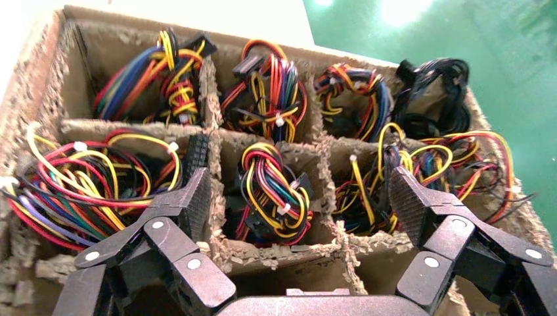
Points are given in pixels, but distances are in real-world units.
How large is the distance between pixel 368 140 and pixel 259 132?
0.357ft

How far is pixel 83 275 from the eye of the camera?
7.8 centimetres

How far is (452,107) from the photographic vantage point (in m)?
0.317

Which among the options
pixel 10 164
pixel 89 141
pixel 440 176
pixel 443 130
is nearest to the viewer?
pixel 10 164

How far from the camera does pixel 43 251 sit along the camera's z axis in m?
0.152

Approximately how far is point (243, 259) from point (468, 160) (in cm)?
25.2

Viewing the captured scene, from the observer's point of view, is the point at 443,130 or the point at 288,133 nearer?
the point at 288,133

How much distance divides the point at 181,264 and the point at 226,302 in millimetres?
19

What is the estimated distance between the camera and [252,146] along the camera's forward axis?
0.195 m

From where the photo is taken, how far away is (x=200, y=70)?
8.64 inches

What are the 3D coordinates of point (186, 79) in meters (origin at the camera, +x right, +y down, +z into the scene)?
(-0.067, -0.058, 0.206)

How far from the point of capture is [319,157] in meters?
0.228

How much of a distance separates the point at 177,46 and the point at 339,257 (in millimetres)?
189

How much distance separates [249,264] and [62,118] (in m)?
0.151

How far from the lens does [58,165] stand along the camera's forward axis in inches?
6.13

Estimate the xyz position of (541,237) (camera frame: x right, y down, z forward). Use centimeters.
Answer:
(23.1, 6.8, 25.1)

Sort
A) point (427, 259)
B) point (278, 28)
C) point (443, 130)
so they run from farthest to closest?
point (278, 28) > point (443, 130) > point (427, 259)

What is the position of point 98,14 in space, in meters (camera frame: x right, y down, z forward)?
(-0.125, -0.101, 0.195)

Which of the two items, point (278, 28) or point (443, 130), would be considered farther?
point (278, 28)

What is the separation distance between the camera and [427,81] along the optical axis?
29.2cm

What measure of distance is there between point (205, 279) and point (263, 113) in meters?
0.154

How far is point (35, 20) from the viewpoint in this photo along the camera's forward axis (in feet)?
0.573

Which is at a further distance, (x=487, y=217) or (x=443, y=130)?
(x=443, y=130)
